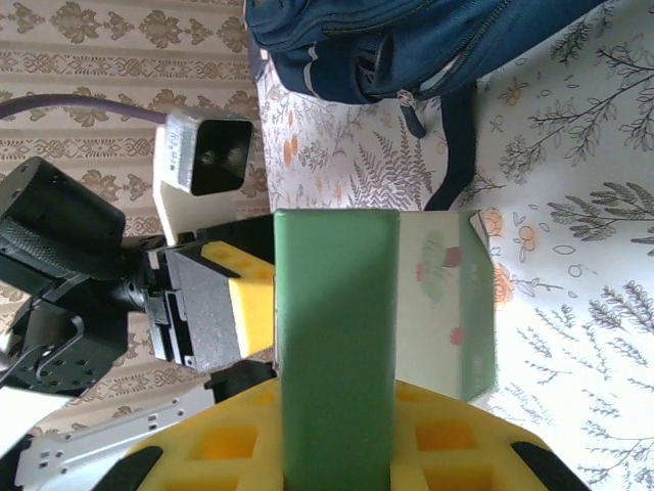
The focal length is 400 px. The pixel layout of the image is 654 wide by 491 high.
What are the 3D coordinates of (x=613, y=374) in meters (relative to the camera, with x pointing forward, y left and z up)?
(0.176, -0.127, -0.058)

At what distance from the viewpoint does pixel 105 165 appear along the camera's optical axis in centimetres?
69.7

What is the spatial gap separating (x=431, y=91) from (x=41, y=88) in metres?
0.712

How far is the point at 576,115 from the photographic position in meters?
0.178

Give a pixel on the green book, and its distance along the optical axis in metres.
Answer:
[338,339], 0.055 metres

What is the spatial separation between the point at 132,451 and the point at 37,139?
2.562 ft

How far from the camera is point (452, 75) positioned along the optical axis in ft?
0.666

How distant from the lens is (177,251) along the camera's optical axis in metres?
0.182

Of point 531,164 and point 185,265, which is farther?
point 531,164

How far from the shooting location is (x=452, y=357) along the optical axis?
0.475ft

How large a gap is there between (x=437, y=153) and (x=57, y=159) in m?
0.672

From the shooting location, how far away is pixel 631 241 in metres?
0.163

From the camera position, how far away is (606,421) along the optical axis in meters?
0.182

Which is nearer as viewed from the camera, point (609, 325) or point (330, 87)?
point (609, 325)

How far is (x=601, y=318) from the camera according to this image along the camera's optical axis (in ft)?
0.584

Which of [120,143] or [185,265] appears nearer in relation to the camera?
[185,265]

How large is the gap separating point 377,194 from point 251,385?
0.843 feet

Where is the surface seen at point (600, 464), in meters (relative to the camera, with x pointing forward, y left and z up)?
(0.187, -0.128, -0.104)
